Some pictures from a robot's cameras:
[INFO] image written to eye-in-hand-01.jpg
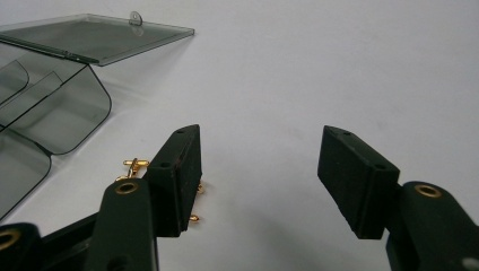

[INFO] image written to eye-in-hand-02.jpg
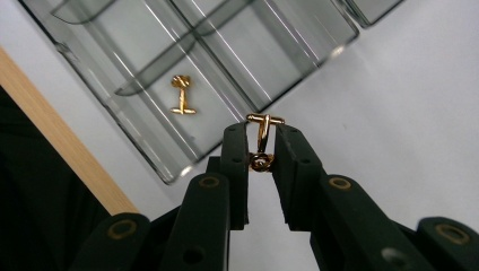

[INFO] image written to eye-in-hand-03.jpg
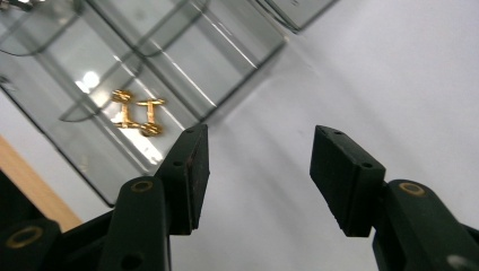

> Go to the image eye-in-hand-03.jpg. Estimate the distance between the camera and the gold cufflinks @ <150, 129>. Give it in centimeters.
about 16.4 cm
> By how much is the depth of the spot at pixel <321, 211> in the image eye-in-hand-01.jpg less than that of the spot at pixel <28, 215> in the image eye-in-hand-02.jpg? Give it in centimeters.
8.8 cm
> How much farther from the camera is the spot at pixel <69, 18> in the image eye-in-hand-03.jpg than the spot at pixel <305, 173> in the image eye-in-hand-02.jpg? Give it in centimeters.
9.0 cm
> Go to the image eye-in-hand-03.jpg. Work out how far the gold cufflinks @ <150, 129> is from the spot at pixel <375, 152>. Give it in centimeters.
about 15.1 cm
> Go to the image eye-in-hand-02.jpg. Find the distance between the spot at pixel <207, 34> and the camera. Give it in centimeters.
about 16.3 cm
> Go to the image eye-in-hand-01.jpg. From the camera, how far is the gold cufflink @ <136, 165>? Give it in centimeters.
about 16.3 cm
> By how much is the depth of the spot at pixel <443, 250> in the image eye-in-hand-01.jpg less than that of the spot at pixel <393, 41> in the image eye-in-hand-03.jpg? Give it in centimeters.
11.6 cm
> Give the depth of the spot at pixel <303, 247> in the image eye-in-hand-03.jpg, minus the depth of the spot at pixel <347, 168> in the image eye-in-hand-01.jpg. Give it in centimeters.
8.2 cm
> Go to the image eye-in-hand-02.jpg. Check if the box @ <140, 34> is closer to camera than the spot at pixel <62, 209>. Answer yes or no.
yes
